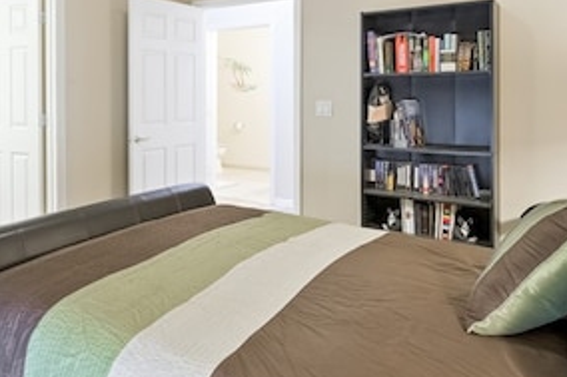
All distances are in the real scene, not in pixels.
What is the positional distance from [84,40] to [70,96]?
44 centimetres

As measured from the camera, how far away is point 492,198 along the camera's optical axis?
140 inches

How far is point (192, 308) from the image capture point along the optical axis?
1485mm

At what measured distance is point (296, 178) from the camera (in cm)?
431

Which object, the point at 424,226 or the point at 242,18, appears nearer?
the point at 424,226

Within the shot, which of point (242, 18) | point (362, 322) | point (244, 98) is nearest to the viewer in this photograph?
point (362, 322)

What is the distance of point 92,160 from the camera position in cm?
388

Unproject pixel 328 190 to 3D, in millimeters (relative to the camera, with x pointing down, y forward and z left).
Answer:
(-11, 4230, -293)

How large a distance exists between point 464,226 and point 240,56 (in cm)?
544

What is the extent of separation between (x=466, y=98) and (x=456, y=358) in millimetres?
2703

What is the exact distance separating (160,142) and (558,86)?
105 inches

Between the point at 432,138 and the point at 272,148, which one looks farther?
the point at 272,148

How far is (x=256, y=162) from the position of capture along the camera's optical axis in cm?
859

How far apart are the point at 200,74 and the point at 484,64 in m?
2.24

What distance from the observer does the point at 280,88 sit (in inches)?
258

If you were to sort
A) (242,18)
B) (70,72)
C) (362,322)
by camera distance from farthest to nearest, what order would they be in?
(242,18) > (70,72) > (362,322)

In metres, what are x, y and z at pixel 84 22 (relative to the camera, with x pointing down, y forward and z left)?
(-1.22, 3.63, 1.46)

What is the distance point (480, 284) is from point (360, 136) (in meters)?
2.36

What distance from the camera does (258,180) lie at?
8040 millimetres

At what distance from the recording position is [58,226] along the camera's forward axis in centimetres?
192

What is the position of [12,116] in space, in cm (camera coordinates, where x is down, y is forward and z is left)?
(-54, 383, 212)

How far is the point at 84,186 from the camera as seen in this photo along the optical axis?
3.83 metres
